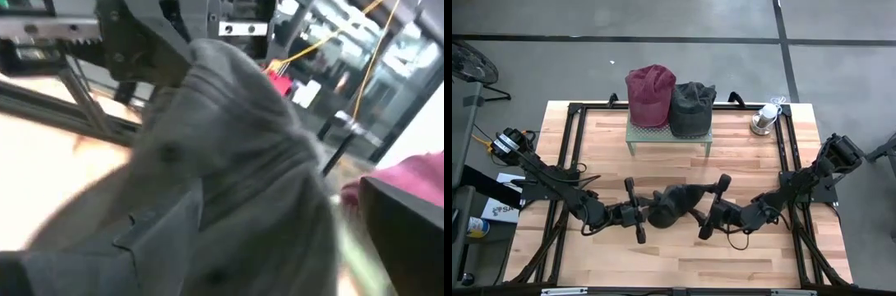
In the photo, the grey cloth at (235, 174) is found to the left of the gripper.
